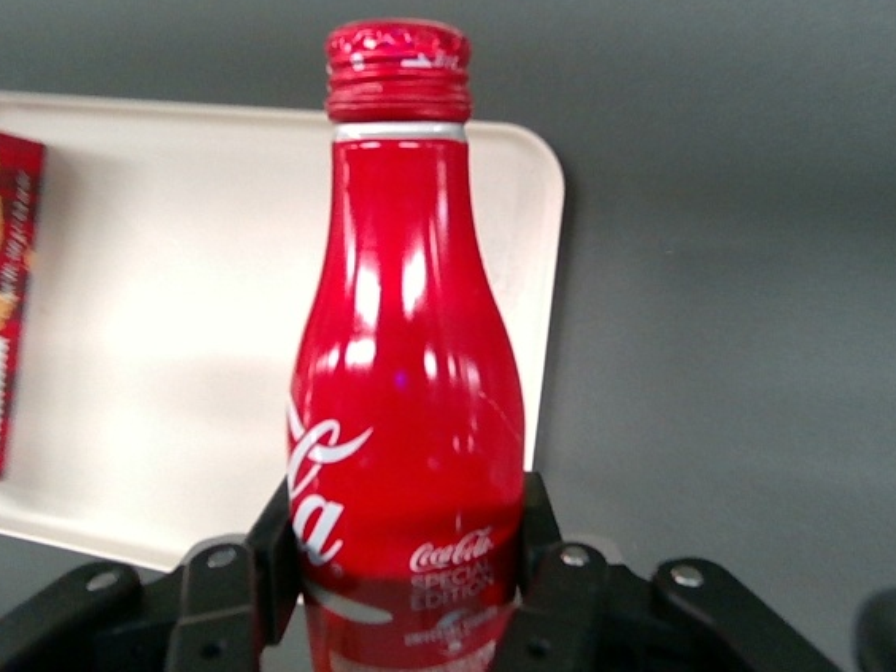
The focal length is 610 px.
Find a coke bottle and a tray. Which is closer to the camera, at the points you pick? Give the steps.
Coke bottle: at (407, 429), depth ~ 10.3 cm
Tray: at (185, 220), depth ~ 35.6 cm
Depths: 10.3 < 35.6
Answer: coke bottle
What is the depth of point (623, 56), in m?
0.315
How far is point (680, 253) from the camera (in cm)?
30.8
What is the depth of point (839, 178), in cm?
29.5
